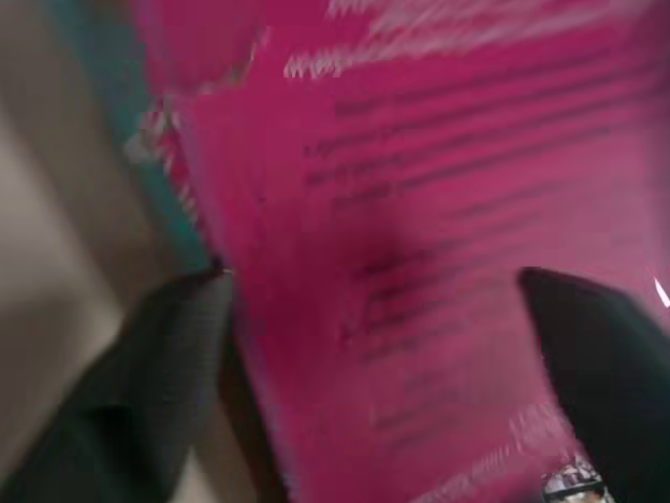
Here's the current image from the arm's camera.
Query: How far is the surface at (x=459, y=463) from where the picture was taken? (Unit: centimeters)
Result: 12.4
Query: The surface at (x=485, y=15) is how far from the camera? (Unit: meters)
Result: 0.113
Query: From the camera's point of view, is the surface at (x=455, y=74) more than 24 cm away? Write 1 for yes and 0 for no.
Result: 0
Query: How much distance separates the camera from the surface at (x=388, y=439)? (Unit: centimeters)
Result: 11.6
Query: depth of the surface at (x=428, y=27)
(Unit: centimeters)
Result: 10.9
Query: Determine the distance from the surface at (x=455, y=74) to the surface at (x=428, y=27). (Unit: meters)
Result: 0.014
